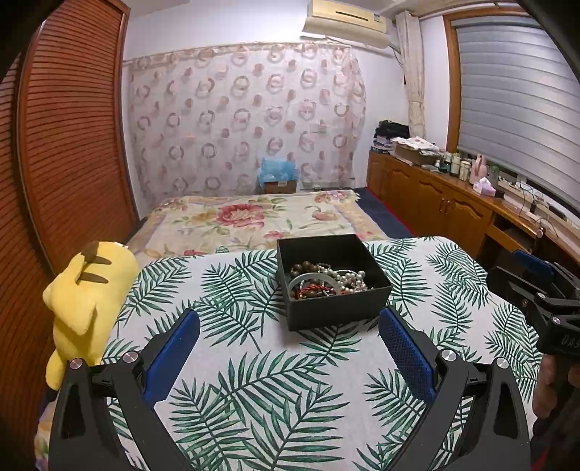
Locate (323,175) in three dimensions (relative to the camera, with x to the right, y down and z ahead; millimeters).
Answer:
(342, -723, 2167)

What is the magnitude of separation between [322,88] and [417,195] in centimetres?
132.0

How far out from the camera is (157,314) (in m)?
0.270

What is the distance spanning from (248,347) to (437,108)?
7.713 ft

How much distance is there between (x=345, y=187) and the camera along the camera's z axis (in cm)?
220.2

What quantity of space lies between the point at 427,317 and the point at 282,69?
218.1 centimetres

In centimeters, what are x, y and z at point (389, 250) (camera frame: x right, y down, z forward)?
(19.5, 0.7, 40.7)

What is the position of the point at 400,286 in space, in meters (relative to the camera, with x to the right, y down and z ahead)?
(0.177, 0.064, 0.324)

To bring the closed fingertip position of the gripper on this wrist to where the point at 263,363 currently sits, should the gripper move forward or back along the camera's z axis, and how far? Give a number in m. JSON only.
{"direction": "forward", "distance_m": 0.092}

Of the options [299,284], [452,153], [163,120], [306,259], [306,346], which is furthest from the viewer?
[163,120]

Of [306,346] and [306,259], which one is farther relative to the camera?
[306,259]

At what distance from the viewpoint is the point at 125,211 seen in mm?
984

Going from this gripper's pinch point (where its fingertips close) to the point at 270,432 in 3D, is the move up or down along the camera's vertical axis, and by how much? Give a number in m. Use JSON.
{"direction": "down", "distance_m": 0.139}

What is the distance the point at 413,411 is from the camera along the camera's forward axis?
0.521 feet

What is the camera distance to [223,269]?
1.184ft

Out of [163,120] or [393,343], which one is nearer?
[393,343]

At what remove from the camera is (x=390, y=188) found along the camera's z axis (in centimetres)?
190.1

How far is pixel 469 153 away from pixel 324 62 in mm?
1554

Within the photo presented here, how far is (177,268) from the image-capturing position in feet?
1.179

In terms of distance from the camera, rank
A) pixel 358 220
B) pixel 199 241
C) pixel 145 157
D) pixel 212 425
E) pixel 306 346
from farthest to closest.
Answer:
pixel 145 157 > pixel 358 220 > pixel 199 241 > pixel 306 346 > pixel 212 425

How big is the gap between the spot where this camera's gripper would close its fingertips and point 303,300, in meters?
0.105

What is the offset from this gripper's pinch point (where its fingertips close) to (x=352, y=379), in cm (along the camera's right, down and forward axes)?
(6.7, 10.8, 7.2)

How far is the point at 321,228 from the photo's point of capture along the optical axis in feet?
3.571

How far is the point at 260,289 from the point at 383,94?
8.042 ft

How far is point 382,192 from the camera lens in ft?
6.660

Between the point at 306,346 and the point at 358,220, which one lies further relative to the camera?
the point at 358,220

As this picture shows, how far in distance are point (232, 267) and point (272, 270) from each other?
2.68 inches
